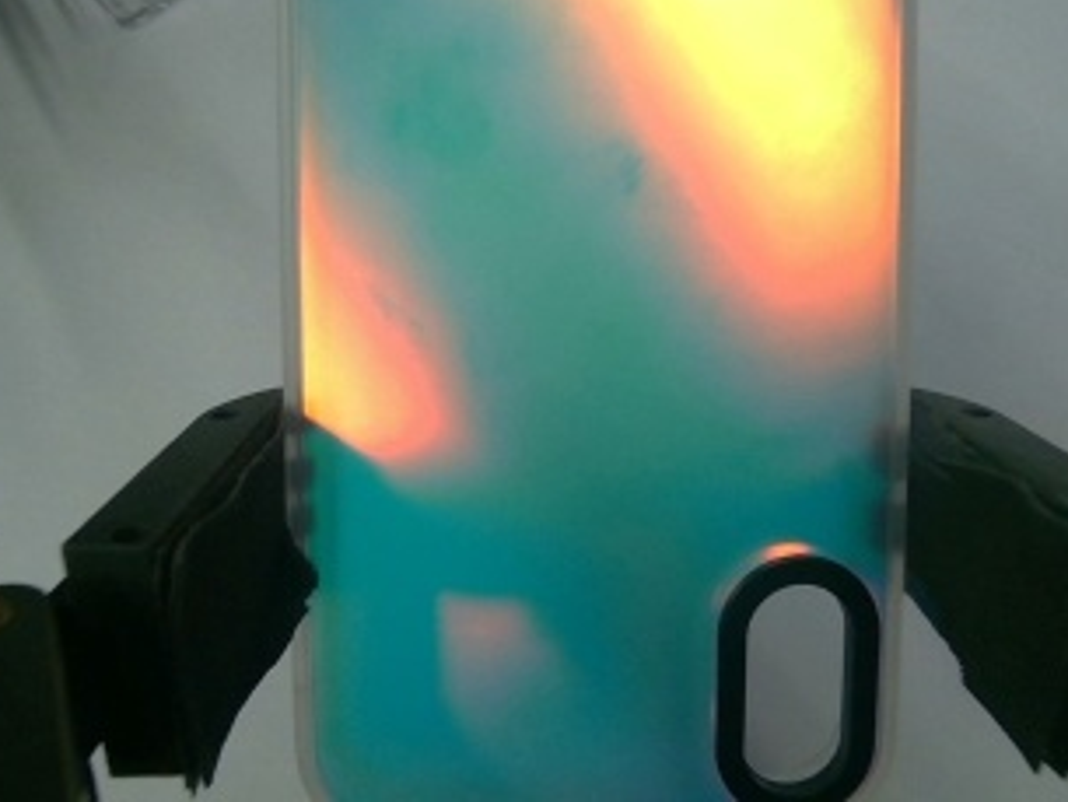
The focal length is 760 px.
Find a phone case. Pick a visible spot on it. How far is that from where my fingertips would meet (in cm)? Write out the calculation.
Where the fingertips would meet: at (580, 426), depth ~ 11.2 cm
Phone case: at (597, 390), depth ~ 8.6 cm
Forward = object depth - fingertip depth = 8.6 - 11.2 = -2.6 cm
Right of the fingertips ~ 0.0 cm
Down from the fingertips ~ -0.6 cm
Total distance = sqrt(forward**2 + right**2 + down**2) = sqrt((-2.6)**2 + 0.0**2 + (-0.6)**2) = 2.7 cm
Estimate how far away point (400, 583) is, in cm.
8.7
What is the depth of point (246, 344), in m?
0.20
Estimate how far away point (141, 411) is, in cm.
20.4
